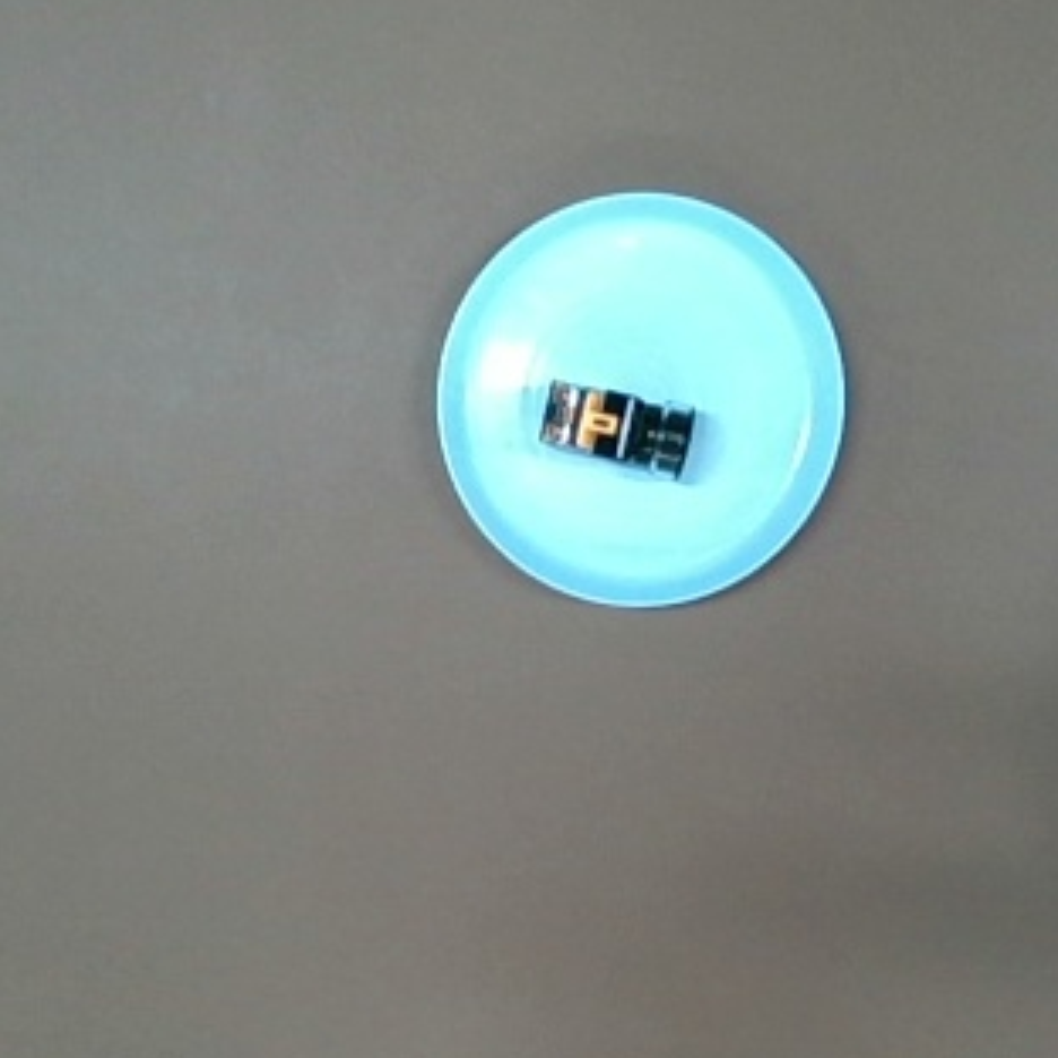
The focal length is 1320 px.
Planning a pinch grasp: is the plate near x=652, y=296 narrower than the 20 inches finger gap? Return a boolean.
true

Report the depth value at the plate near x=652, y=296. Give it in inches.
23.6 inches

